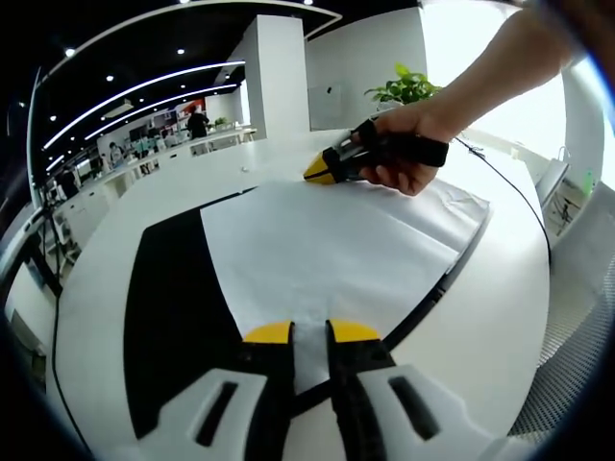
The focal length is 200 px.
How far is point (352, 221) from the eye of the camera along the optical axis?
0.697 feet

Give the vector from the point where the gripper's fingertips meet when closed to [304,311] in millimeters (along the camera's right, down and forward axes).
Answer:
(-7, -4, 14)

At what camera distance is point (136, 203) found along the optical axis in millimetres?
387

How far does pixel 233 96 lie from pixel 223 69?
1167 millimetres

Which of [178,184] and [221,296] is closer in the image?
[221,296]

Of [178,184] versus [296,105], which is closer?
[178,184]

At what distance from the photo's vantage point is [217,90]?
496.7cm

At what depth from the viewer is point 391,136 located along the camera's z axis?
8.80 inches

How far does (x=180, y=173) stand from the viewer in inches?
22.25

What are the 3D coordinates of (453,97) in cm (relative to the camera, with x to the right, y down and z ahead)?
(16.0, -14.9, 14.5)

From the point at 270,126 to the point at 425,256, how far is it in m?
2.867

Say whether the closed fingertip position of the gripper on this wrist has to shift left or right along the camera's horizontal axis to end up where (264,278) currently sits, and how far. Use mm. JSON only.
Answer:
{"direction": "left", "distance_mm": 40}

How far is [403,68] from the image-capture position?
25.20 inches

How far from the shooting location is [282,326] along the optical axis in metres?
0.102

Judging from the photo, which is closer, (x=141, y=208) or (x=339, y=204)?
(x=339, y=204)

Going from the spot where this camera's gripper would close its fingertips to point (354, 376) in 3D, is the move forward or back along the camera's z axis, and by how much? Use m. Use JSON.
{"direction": "back", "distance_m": 0.057}

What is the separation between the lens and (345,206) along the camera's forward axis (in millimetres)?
242

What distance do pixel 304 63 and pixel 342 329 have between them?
3.355 m

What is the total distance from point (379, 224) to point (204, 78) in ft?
23.227

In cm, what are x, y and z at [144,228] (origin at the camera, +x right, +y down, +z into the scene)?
(-28.1, -0.4, 26.0)

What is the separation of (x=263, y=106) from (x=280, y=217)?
2.744 meters

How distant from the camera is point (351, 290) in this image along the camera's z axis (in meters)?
0.140

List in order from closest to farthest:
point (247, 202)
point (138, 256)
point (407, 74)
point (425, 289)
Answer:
point (425, 289) < point (138, 256) < point (247, 202) < point (407, 74)

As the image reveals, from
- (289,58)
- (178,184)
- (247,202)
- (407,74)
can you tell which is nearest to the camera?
(247,202)

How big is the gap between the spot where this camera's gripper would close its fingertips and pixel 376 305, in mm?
44

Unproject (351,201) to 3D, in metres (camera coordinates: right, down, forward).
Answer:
(0.052, -0.037, 0.249)

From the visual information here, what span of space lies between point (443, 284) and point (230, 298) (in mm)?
173
